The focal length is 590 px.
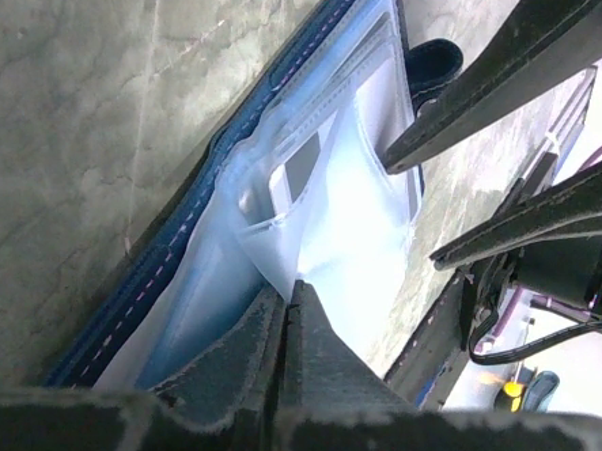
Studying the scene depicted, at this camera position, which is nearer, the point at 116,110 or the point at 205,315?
the point at 116,110

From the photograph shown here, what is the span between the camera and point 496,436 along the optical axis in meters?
0.033

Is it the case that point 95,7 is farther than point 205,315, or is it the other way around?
point 205,315

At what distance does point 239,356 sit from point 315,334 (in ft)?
0.053

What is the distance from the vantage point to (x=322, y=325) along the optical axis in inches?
4.27

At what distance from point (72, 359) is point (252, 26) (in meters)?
0.072

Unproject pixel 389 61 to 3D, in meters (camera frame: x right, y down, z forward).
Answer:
(0.024, -0.044, 0.158)

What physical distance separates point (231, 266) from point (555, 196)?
0.073 meters

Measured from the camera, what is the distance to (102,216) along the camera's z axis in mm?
101

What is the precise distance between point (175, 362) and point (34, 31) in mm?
67

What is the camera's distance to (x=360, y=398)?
7.7cm

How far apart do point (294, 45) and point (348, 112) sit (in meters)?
0.024

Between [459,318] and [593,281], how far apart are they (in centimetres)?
10.1

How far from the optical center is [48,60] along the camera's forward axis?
0.084 m

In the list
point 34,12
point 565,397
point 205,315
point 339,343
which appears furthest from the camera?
point 565,397

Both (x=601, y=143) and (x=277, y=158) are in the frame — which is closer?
(x=277, y=158)

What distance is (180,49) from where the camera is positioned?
0.104 metres

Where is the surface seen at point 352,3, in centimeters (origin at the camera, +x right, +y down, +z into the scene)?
(1.3, -5.5, 14.4)

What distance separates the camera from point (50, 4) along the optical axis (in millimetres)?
81

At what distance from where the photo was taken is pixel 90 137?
9.4 centimetres

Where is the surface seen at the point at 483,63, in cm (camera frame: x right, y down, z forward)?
(4.1, -3.7, 13.2)

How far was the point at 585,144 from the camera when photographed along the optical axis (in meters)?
0.663

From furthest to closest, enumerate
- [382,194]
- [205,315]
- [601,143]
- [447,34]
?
[601,143], [447,34], [382,194], [205,315]
